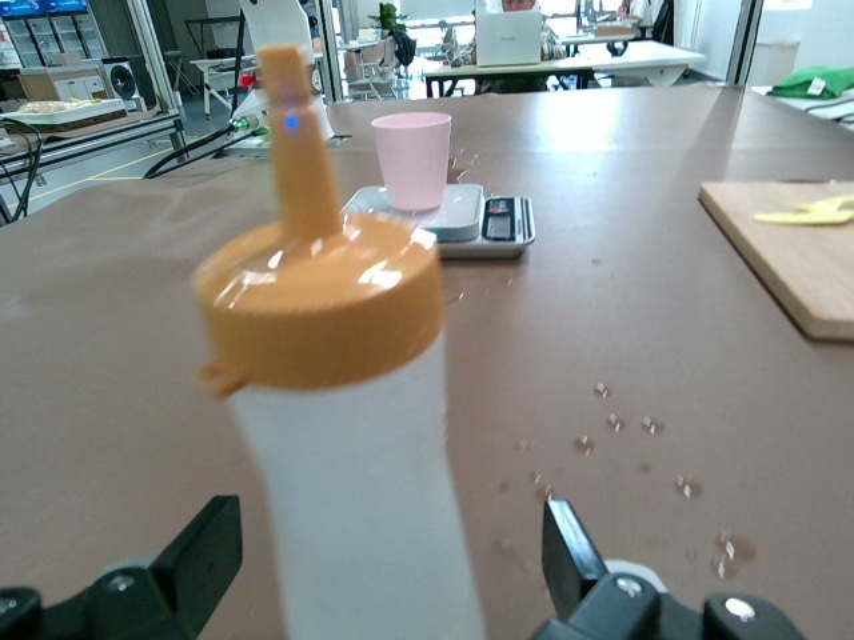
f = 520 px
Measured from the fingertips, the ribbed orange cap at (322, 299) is 3.8 inches away.
